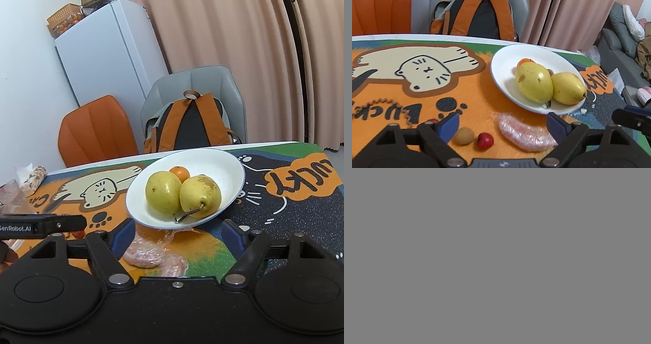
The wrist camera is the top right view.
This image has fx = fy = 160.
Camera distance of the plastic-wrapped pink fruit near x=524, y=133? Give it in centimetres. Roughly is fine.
23 centimetres
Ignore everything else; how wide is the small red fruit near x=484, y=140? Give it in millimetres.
24 millimetres
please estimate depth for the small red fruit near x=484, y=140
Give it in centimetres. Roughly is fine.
21 centimetres
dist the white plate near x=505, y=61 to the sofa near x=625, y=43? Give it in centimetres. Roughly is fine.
193 centimetres
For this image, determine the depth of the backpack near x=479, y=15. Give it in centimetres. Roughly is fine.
64 centimetres
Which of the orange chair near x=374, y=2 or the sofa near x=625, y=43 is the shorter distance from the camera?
The orange chair
